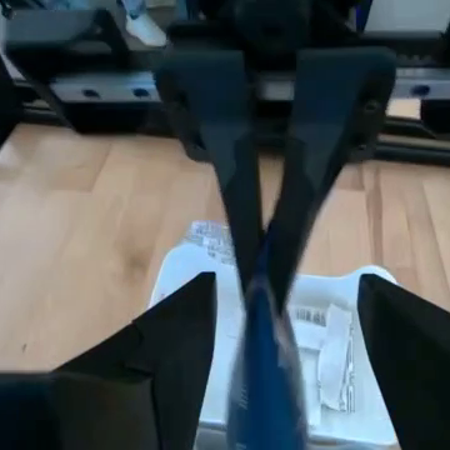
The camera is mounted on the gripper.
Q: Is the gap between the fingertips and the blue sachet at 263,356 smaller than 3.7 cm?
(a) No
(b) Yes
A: b
